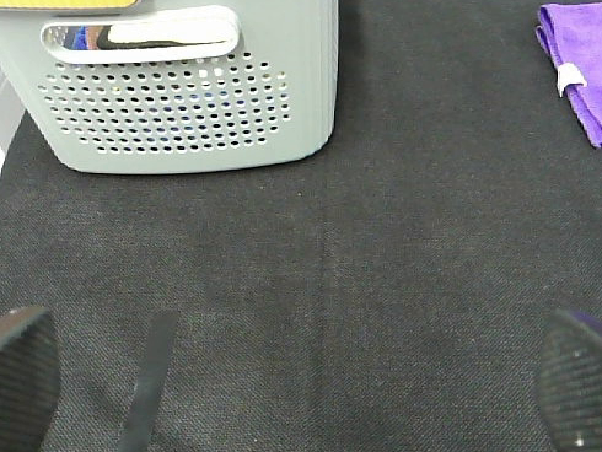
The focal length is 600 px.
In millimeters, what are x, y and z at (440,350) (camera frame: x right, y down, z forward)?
(86, 77, 382)

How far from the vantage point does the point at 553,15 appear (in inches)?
21.38

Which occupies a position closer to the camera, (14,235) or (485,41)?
(14,235)

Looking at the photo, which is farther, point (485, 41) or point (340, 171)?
point (485, 41)

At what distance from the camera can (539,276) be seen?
408 millimetres

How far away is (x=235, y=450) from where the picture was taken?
35.5 centimetres

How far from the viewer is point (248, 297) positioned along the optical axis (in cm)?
41.8

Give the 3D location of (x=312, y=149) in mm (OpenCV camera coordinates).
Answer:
(9, -62, 482)

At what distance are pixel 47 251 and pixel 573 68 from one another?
0.445 meters

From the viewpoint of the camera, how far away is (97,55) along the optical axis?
1.271ft

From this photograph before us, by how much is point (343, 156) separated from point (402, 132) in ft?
0.181

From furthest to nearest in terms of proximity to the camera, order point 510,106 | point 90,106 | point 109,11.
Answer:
point 510,106 > point 90,106 > point 109,11

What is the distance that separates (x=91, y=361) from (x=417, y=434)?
20.9 cm

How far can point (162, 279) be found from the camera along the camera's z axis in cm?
43.4

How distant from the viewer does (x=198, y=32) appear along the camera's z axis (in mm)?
392

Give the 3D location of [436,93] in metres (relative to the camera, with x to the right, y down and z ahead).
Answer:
(0.118, -0.115, 0.523)

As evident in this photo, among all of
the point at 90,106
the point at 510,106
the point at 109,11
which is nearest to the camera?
the point at 109,11

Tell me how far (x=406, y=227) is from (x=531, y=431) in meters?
0.155

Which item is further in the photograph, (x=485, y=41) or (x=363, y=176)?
(x=485, y=41)

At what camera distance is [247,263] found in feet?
1.428

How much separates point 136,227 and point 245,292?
0.107m

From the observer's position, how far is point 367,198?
461 millimetres

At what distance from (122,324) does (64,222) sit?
0.363 ft
